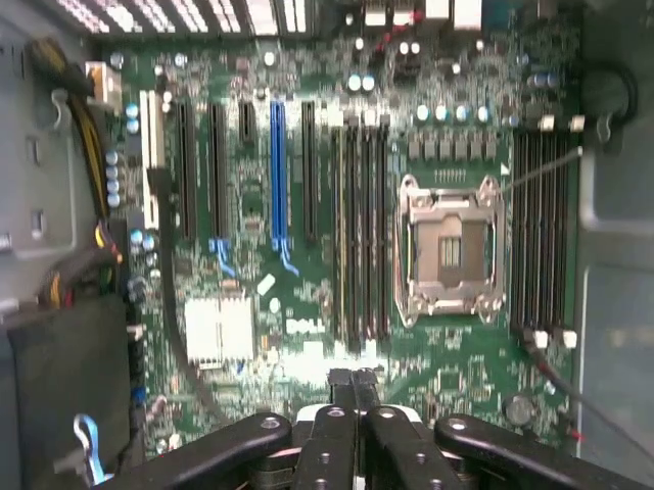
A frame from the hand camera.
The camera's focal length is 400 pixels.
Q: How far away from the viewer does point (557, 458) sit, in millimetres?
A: About 87 mm from the camera.
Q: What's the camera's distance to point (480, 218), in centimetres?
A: I'd say 27.1 cm.
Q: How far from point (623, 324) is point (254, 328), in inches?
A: Estimated: 9.2 in.
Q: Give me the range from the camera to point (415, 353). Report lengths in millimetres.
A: That's 282 mm.
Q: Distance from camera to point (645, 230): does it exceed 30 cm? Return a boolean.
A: False
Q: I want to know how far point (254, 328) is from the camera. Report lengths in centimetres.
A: I'd estimate 27.8 cm.
